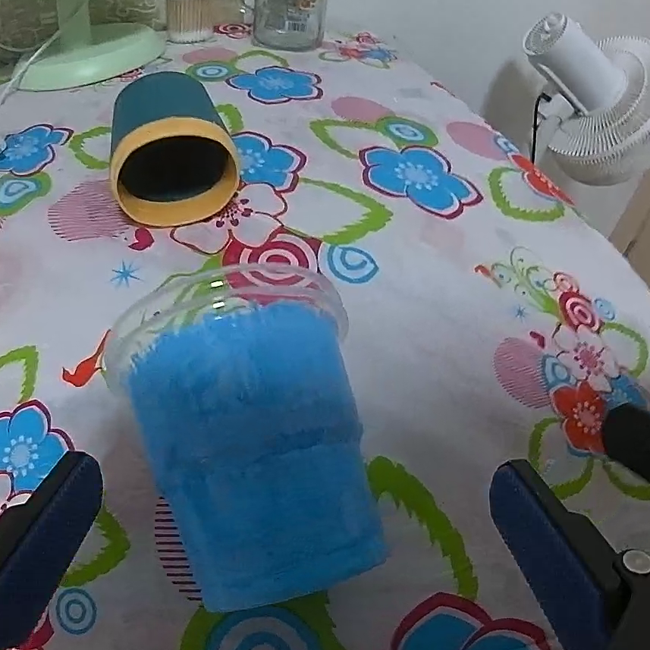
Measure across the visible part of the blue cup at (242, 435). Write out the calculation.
Real size ≈ 5.7 cm
Edge pixels: (150, 466), (354, 399)
Size in the image = √((354 - 150)² + (466 - 399)²) = 215 px
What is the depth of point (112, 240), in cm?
23.2
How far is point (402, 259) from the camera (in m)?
0.24
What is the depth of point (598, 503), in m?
0.15
